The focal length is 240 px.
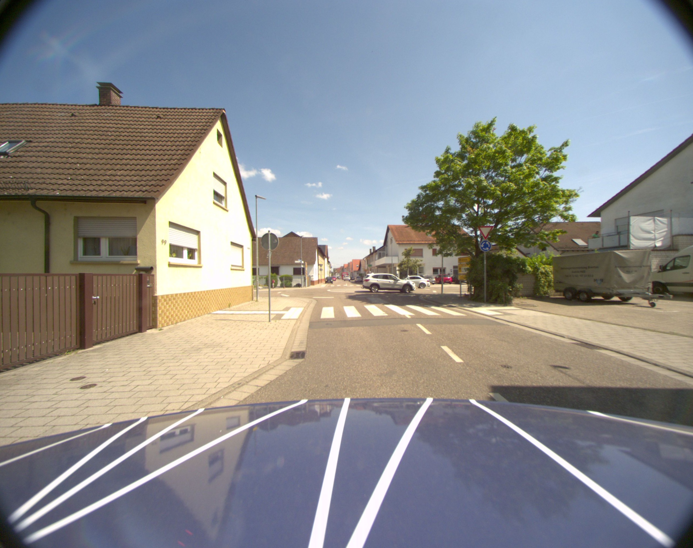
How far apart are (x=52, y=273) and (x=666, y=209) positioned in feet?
109

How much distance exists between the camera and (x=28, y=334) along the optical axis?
4.15m

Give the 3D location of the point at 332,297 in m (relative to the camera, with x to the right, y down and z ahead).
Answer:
(-1.10, 1.50, 17.76)

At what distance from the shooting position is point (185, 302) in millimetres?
8139

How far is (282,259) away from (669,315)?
37.6 meters

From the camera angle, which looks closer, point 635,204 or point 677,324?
point 677,324

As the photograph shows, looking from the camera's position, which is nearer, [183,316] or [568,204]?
[183,316]

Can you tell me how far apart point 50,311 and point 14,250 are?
4.47m

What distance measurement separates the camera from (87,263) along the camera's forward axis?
6871 millimetres

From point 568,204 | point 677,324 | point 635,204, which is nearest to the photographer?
point 677,324

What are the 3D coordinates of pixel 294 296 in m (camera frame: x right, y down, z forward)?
(-4.16, 1.57, 18.89)

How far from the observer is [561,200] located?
12.6 meters

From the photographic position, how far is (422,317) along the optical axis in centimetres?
935

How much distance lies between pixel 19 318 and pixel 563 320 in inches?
538

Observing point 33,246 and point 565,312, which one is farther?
point 565,312

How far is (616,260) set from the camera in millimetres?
10485

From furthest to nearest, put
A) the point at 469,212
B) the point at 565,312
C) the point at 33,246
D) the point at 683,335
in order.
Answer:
the point at 469,212
the point at 565,312
the point at 33,246
the point at 683,335

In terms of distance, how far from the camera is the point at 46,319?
4421mm

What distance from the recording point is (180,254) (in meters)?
8.29

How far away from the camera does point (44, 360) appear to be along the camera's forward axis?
437cm

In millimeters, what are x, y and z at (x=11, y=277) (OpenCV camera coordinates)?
(-9169, 17, 6630)

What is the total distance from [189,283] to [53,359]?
421cm

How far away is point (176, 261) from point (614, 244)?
97.0 feet
